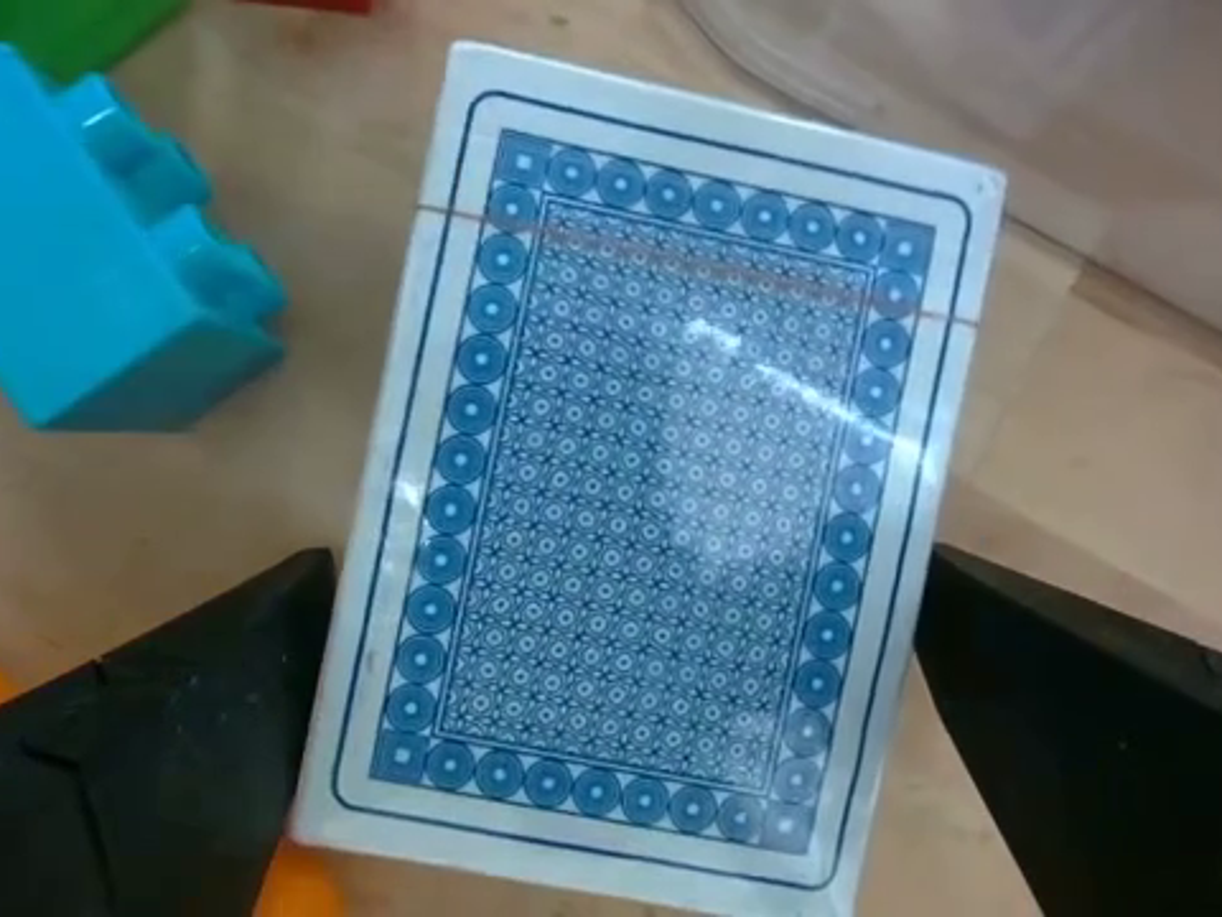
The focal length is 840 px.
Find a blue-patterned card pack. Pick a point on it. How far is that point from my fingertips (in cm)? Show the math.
Where the fingertips would meet: at (645, 596), depth ~ 10.9 cm
Blue-patterned card pack: at (660, 485), depth ~ 9.0 cm
Ahead = object depth - fingertip depth = 9.0 - 10.9 = -1.9 cm
Right of the fingertips ~ 0.0 cm
Down from the fingertips ~ -1.5 cm
Total distance = sqrt(ahead**2 + right**2 + down**2) = sqrt((-1.9)**2 + 0.0**2 + (-1.5)**2) = 2.4 cm
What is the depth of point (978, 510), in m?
0.11
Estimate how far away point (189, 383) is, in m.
0.09
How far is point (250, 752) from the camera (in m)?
0.08
